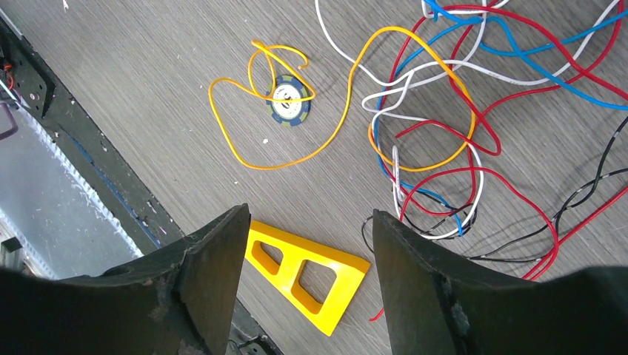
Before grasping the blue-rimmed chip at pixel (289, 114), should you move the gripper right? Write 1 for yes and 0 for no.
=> 0
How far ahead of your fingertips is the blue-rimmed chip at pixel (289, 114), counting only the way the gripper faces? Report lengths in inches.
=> 4.7 inches
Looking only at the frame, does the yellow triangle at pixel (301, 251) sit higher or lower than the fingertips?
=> lower
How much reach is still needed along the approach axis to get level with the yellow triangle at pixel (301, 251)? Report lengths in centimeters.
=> 5.0 centimeters
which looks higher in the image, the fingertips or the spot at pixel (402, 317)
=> the fingertips
